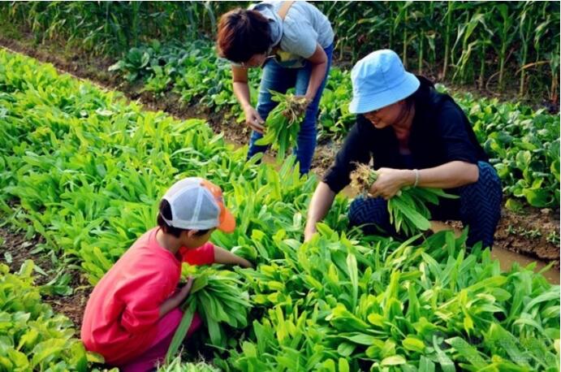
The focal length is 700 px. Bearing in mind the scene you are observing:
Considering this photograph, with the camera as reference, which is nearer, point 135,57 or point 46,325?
point 46,325

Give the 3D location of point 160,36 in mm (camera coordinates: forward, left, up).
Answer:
(9359, 1618, 2017)

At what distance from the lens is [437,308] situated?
106 inches

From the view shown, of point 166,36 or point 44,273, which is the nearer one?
point 44,273

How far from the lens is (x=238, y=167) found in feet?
14.0

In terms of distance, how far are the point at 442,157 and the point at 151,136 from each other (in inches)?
89.2

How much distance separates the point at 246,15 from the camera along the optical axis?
3.57 m

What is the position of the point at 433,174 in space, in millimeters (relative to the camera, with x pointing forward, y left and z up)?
(3041, -671, 51)

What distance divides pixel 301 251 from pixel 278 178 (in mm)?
787

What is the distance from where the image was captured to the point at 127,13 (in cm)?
874

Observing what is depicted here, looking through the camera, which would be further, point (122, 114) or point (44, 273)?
point (122, 114)

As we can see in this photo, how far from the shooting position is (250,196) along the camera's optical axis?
3.73 metres

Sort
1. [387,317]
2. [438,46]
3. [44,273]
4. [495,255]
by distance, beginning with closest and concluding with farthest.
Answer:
[387,317] → [44,273] → [495,255] → [438,46]

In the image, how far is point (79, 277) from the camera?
367 cm

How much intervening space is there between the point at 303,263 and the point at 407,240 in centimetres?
65

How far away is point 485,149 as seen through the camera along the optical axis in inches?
197

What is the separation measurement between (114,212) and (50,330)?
976mm

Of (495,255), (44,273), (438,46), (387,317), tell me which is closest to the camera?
(387,317)

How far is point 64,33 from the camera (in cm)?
987

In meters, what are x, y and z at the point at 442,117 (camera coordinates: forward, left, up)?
(3.13, -0.73, 0.31)

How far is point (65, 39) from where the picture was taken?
9.92 m

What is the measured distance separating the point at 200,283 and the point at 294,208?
0.94m

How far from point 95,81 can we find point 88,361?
6.23 meters
